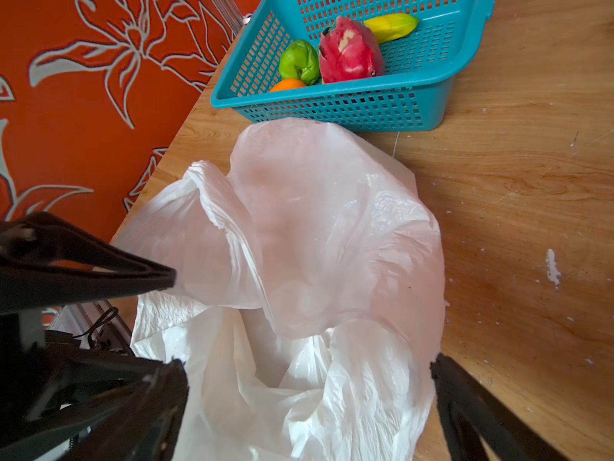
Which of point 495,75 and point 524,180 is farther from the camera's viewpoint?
point 495,75

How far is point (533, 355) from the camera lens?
7.87 inches

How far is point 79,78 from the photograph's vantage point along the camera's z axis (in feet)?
1.719

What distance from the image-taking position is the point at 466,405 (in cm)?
7.5

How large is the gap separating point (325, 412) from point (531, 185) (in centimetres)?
26.3

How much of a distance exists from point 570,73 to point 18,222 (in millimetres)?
462

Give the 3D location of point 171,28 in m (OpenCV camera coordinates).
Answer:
(-0.331, -0.463, 0.623)

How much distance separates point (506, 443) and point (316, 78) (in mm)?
462

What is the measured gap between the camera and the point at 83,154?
0.558m

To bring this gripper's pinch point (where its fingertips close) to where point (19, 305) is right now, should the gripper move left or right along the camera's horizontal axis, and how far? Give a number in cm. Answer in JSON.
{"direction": "left", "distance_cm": 12.0}

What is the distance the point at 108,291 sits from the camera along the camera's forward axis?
0.413 feet

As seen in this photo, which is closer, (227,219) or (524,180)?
(227,219)

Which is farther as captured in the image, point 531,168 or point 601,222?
point 531,168

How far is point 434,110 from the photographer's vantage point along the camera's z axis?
0.269 m

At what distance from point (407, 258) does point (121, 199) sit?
0.698m

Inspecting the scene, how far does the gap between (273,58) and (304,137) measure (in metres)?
0.291

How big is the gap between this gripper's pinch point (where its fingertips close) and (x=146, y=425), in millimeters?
50

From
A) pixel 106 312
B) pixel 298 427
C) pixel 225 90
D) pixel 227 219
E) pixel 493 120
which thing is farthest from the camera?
pixel 106 312

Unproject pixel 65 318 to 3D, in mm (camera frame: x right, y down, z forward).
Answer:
(-512, 175, 561)

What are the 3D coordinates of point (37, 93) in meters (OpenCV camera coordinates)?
(-0.506, -0.242, 0.485)

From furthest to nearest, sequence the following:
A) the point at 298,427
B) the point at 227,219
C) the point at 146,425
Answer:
the point at 298,427 → the point at 227,219 → the point at 146,425

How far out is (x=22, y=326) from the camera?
14.6 cm

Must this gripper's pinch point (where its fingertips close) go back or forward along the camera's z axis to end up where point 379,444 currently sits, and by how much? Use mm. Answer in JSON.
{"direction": "forward", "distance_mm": 70}

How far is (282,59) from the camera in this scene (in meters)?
0.413

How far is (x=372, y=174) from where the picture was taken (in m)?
0.212

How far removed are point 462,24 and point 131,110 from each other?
0.677 metres

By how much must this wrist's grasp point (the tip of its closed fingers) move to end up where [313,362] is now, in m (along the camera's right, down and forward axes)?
(0.006, 0.077, 0.168)
